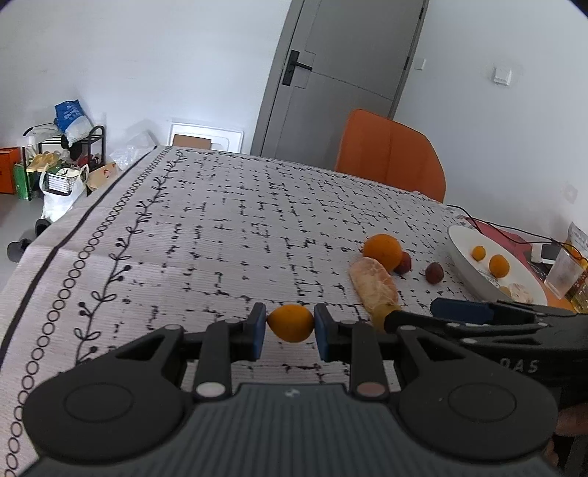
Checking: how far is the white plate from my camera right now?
10.8 inches or so.
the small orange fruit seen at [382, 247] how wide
About 1.7 inches.
